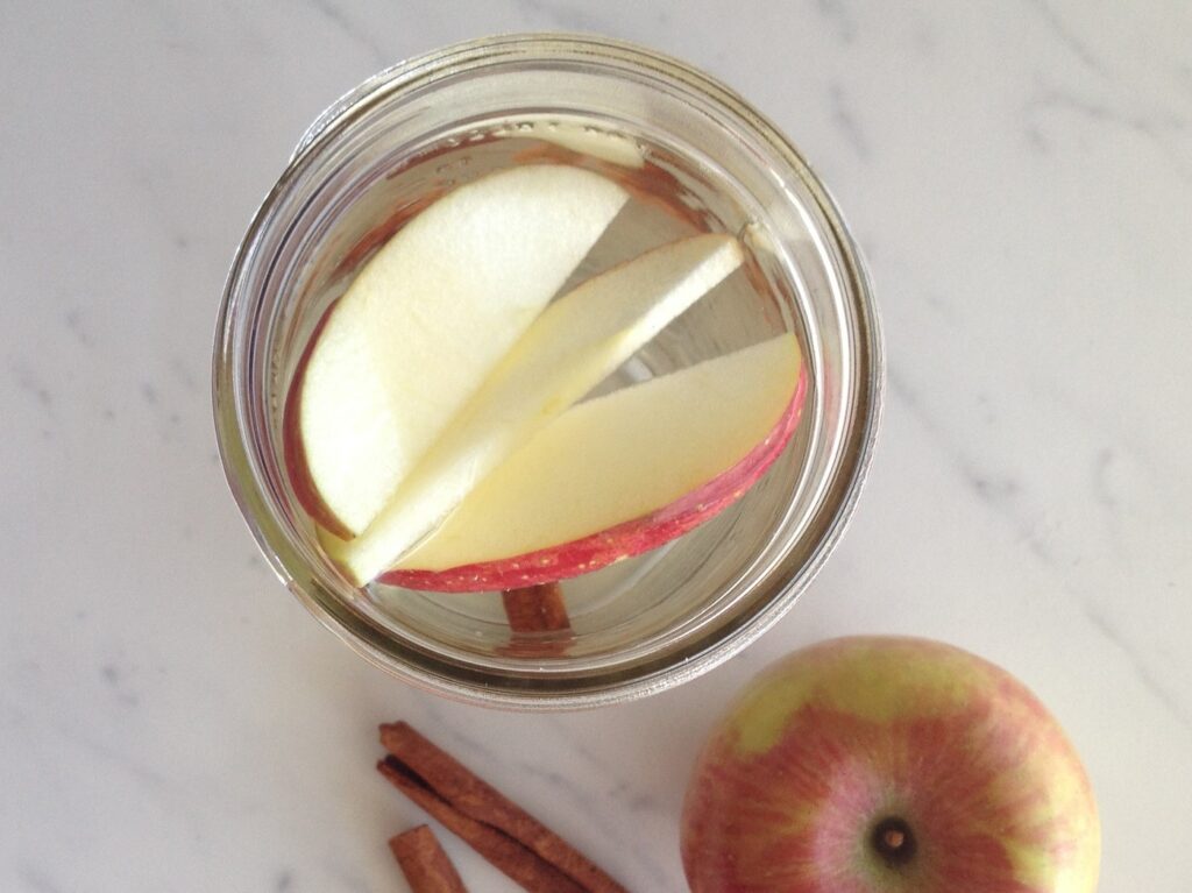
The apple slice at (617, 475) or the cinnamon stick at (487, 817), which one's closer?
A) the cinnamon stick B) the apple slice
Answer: B
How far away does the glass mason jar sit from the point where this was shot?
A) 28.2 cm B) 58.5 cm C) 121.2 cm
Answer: A
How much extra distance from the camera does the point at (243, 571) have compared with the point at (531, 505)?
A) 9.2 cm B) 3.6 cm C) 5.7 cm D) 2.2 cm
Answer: C
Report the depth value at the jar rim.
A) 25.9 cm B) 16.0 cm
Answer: A
